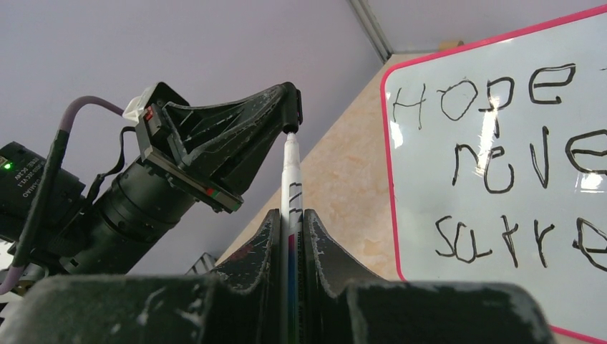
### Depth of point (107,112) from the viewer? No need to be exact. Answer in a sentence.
Along the camera's viewing axis, point (107,112) is 23 in out.

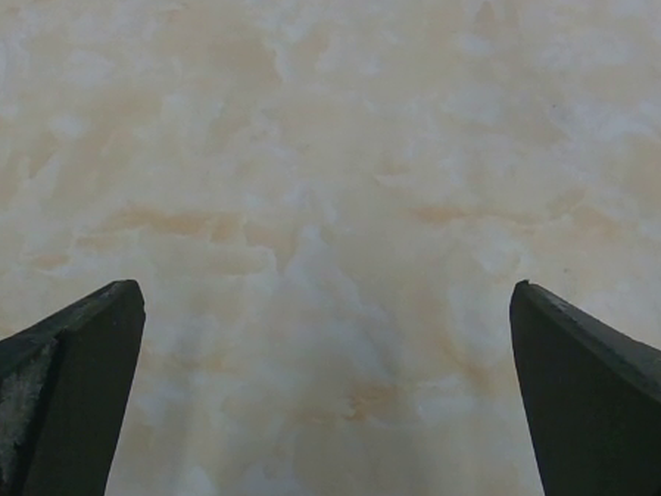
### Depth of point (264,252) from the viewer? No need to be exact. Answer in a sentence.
Along the camera's viewing axis, point (264,252) is 9 in out.

